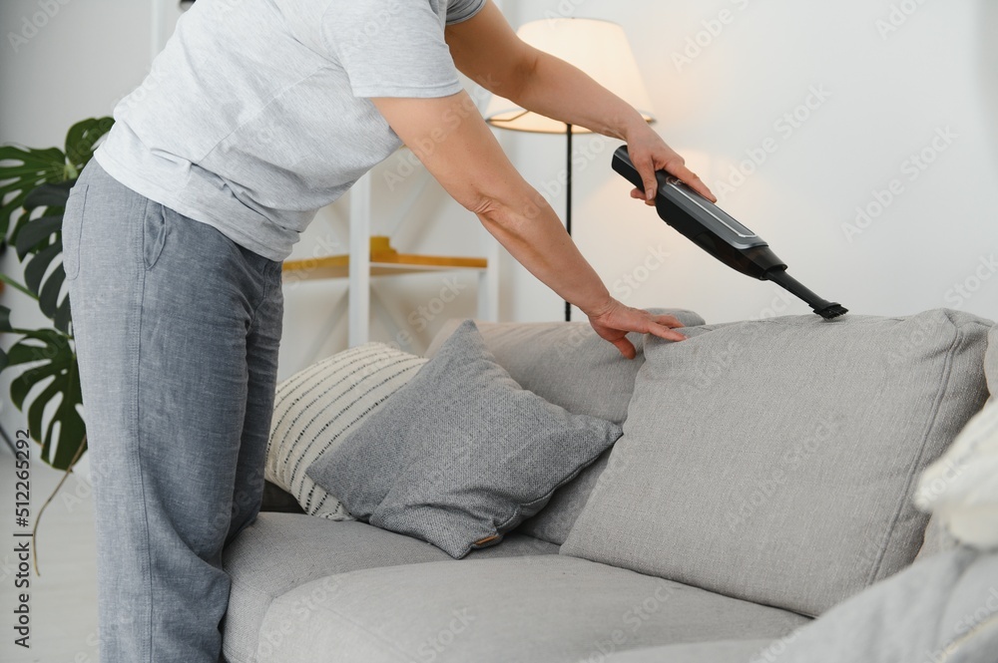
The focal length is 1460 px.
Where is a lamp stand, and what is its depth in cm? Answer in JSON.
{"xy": [569, 206], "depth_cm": 350.2}
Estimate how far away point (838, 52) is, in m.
3.025
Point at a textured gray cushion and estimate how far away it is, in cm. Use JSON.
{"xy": [782, 454], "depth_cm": 230.9}
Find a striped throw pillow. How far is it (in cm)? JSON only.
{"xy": [328, 415], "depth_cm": 291.5}
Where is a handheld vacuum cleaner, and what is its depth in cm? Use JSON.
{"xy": [721, 233], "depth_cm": 239.2}
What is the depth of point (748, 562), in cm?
227.7
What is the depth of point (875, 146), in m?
2.964
